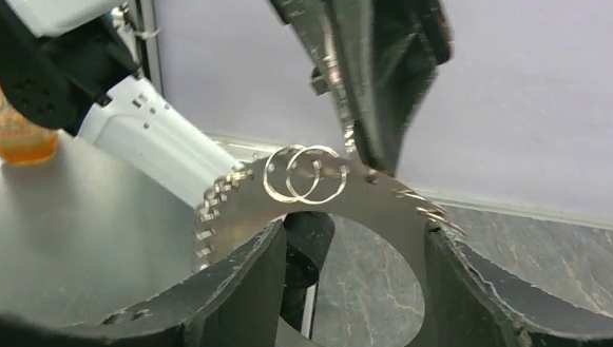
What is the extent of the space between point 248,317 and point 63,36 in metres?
0.37

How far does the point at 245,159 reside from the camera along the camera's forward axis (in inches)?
29.54

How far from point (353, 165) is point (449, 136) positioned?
2.000 ft

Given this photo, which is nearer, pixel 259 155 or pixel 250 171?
pixel 250 171

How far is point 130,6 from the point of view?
65.2 cm

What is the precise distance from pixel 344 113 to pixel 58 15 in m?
0.28

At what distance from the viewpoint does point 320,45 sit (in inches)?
7.40

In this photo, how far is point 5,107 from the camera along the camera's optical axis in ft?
2.08

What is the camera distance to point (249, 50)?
692mm

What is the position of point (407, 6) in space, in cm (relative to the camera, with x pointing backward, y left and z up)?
(-20.4, -4.6, 7.6)

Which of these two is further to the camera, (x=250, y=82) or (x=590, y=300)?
(x=250, y=82)

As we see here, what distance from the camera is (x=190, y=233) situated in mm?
625

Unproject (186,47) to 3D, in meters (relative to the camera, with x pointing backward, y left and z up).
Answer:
(-0.704, 0.176, 0.187)

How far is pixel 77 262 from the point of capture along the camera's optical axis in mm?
575

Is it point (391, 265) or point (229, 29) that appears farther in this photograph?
point (229, 29)

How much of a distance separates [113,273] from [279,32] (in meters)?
0.39

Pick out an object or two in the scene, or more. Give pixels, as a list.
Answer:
- keyring (395, 214)
- orange translucent bottle (3, 114)

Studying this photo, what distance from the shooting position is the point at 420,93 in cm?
21.3
